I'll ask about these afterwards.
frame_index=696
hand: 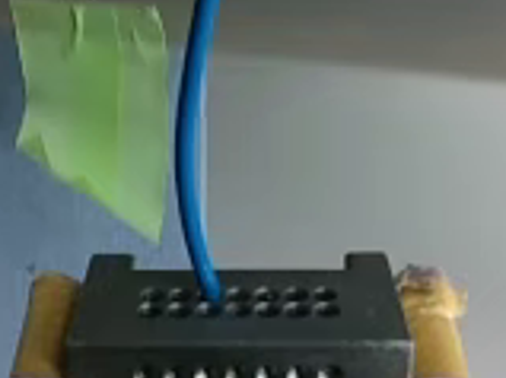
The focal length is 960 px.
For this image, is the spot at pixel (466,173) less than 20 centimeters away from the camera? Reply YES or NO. NO
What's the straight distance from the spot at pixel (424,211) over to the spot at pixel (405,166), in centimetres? Just about 3.2 centimeters.
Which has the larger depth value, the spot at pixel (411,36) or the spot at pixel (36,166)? The spot at pixel (36,166), it's more distant.
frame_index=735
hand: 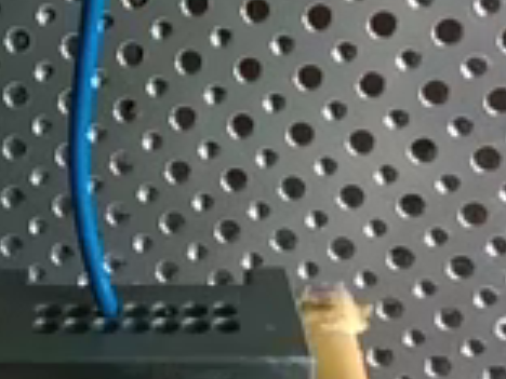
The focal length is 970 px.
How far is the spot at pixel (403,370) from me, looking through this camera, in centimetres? Somewhere near 36.3 centimeters.
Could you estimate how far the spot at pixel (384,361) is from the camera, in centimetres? Somewhere near 36.6 centimeters.
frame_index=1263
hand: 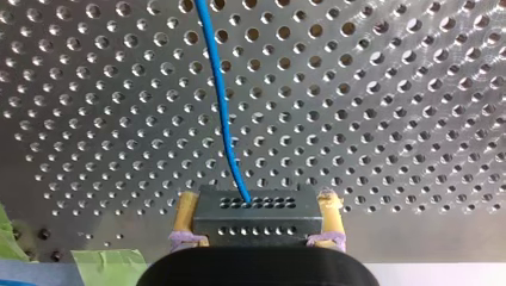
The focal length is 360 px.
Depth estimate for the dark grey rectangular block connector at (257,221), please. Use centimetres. Roughly 10.8 centimeters from the viewpoint.
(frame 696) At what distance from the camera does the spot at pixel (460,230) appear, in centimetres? 50.2 centimeters, roughly.
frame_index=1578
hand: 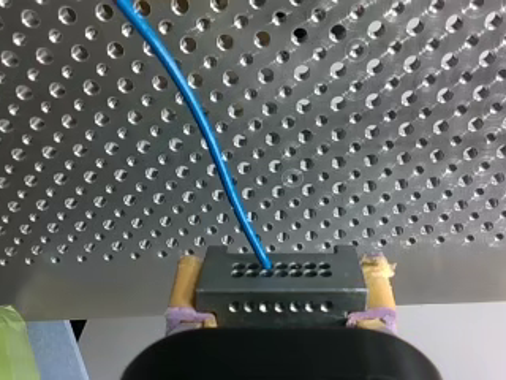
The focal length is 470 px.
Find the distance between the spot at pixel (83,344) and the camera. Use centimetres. About 94.2 centimeters from the camera.
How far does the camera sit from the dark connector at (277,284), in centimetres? Depth: 11.0 centimeters.
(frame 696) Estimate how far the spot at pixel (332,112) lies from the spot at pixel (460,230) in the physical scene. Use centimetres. They're about 10.3 centimeters apart.
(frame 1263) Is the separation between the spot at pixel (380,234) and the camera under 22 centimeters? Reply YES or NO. NO
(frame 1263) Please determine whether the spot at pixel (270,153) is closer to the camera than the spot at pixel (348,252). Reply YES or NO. YES
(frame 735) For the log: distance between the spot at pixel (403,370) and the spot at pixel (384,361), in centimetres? 0.8 centimeters
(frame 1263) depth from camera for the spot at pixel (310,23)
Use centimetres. Estimated at 22.3 centimeters.
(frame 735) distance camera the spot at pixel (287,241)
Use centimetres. The spot at pixel (287,241) sits about 35.0 centimeters away.
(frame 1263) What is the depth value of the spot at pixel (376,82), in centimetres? Maybe 24.7 centimeters.
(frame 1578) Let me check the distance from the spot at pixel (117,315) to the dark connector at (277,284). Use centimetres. Estimated: 31.5 centimeters.
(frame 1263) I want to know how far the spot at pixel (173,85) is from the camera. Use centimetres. The camera is 25.0 centimeters from the spot at pixel (173,85).
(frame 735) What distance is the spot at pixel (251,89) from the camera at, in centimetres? Looks like 32.5 centimeters.
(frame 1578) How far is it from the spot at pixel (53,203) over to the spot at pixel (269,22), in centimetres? Roughly 18.9 centimeters.
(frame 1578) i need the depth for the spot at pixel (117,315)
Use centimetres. Around 39.2 centimeters.
